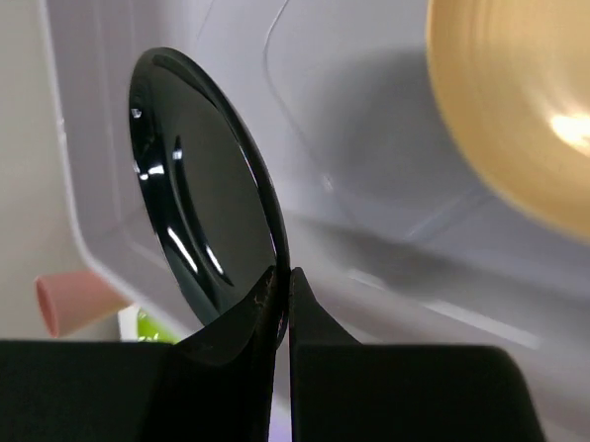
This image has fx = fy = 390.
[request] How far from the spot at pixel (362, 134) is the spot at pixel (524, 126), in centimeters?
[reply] Around 9.9 cm, point to point.
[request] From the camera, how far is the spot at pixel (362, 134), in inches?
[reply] 10.1 in or so.
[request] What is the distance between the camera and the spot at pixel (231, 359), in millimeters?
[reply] Estimated at 62 mm.
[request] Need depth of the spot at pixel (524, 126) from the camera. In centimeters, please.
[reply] Looks like 18.2 cm.
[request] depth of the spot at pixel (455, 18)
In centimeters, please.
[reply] The camera is 18.8 cm from the spot at pixel (455, 18).
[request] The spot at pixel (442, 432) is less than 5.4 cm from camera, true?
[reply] Yes.
